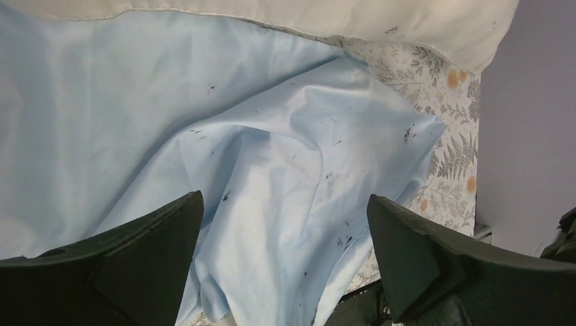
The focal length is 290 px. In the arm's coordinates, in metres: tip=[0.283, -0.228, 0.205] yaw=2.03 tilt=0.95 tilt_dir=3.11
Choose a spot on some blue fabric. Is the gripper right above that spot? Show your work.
Blue fabric: pixel (164, 104)
Spot straight below the gripper: (187, 173)
Gap right in the picture ≈ -0.023 m
Gap up in the picture ≈ 0.069 m
Picture right, in the arm's axes = (cos(yaw), sin(yaw)) = (cos(2.03), sin(2.03)) = (-0.443, 0.896)
Picture up, in the arm's axes = (-sin(yaw), cos(yaw)) = (-0.896, -0.443)
Move = gap right × picture right + gap up × picture up = -0.023 × (-0.443, 0.896) + 0.069 × (-0.896, -0.443) = (-0.052, -0.051) m
New position = tip + move = (0.283, -0.228) + (-0.052, -0.051) = (0.231, -0.279) m
Distance to move = √((-0.052)² + (-0.051)²) = 0.073 m
Lined up (within 0.02 m)? 0.073 ≥ 0.02, so no
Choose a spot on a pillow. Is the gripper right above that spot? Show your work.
Pillow: pixel (458, 27)
Spot straight below the gripper: (187, 173)
Gap right in the picture ≈ 0.315 m
Gap up in the picture ≈ 0.182 m
Picture right, in the arm's axes = (cos(yaw), sin(yaw)) = (cos(2.03), sin(2.03)) = (-0.443, 0.896)
Picture up, in the arm's axes = (-sin(yaw), cos(yaw)) = (-0.896, -0.443)
Move = gap right × picture right + gap up × picture up = 0.315 × (-0.443, 0.896) + 0.182 × (-0.896, -0.443) = (-0.303, 0.202) m
New position = tip + move = (0.283, -0.228) + (-0.303, 0.202) = (-0.020, -0.026) m
Distance to move = √((-0.303)² + 0.202²) = 0.364 m
Lined up (within 0.02 m)? 0.364 ≥ 0.02, so no
